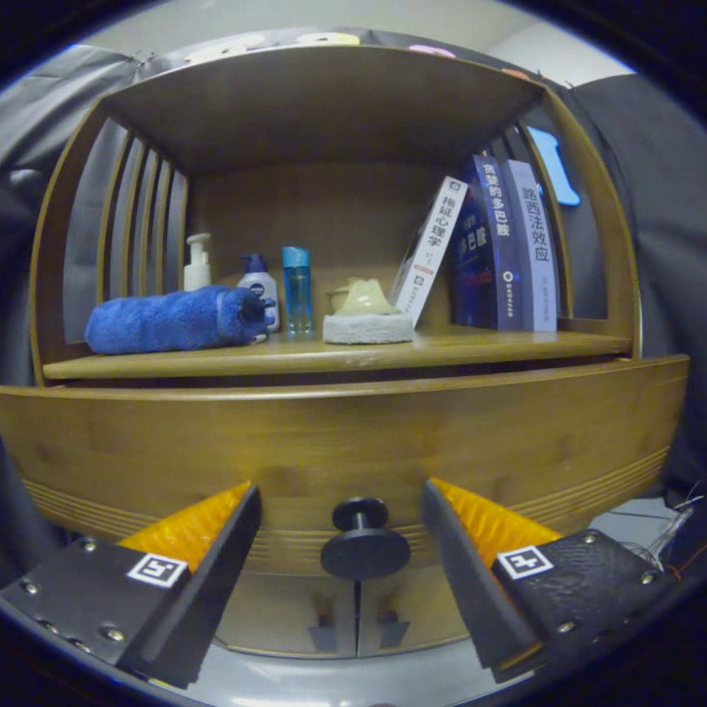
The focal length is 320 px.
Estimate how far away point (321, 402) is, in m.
0.146
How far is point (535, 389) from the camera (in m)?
0.151
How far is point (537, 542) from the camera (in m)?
0.078
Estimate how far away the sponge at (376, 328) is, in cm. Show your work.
Real size ≈ 6.8 cm
Edge pixels: (323, 330), (412, 327)
Size in pixels = sqrt((412 - 323)^2 + (330 - 327)^2) = 89 px
Depth = focal length * real size / size in pixels = 320 * 6.8 / 89 = 24.4 cm
